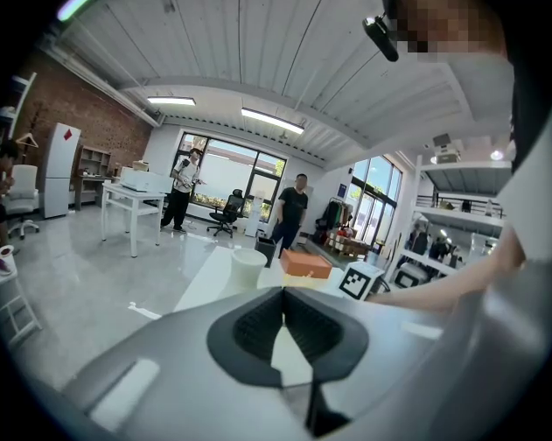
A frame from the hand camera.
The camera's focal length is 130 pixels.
Query: Which has the lower depth value, the table seen at (206, 296) or pixel (291, 152)? It may not be in the frame, in which case answer 'N/A'.
Result: table seen at (206, 296)
Query: Tell me how far into the scene pixel (381, 222) sits, measured from the camera. (Unit: meters)
Result: 4.90
